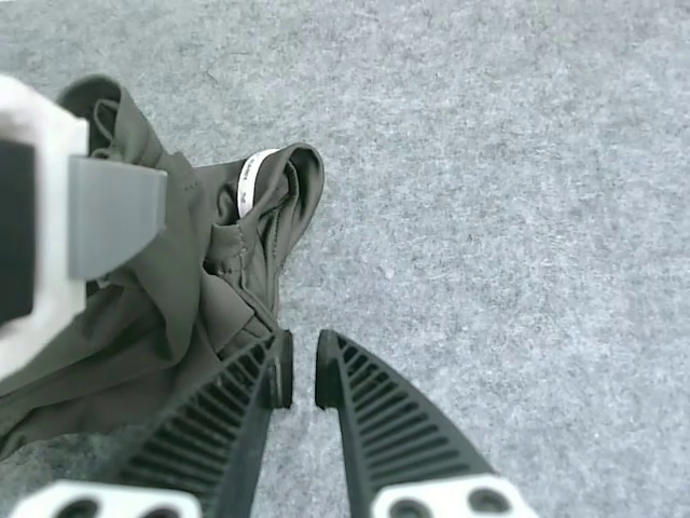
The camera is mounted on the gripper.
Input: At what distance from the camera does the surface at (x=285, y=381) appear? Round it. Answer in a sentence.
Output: The photo places the surface at (x=285, y=381) at a depth of 0.12 meters.
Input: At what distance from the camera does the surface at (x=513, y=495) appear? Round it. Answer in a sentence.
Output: The photo places the surface at (x=513, y=495) at a depth of 0.08 meters.
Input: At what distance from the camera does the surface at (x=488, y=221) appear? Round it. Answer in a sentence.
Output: The photo places the surface at (x=488, y=221) at a depth of 0.23 meters.
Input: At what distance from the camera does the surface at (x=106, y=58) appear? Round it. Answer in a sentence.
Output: The photo places the surface at (x=106, y=58) at a depth of 0.31 meters.
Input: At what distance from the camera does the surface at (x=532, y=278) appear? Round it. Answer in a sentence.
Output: The photo places the surface at (x=532, y=278) at a depth of 0.22 meters.
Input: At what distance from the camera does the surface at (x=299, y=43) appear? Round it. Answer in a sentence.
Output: The photo places the surface at (x=299, y=43) at a depth of 0.29 meters.
